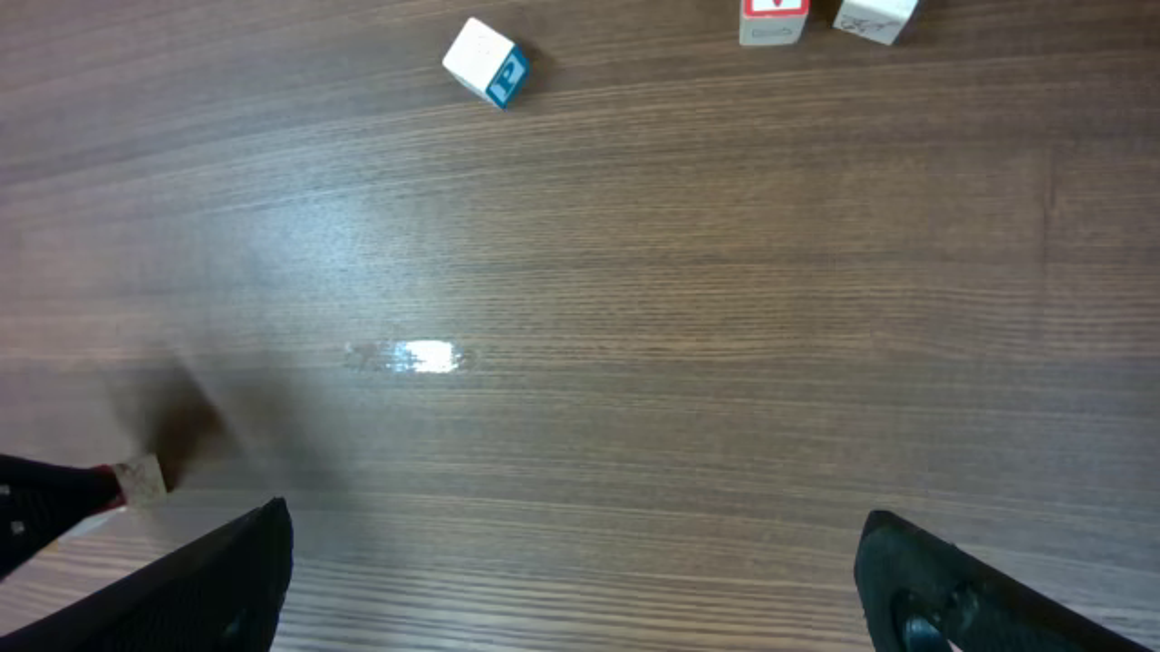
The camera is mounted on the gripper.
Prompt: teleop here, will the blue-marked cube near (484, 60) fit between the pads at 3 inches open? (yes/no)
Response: yes

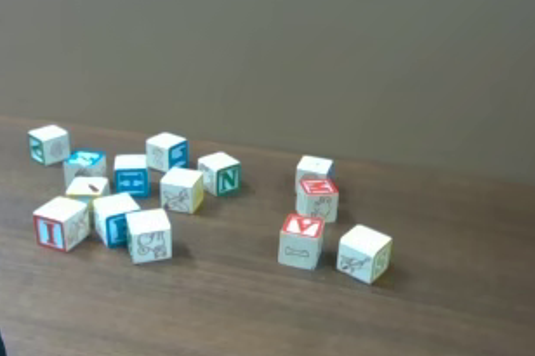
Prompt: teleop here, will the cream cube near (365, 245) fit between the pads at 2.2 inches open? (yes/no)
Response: yes

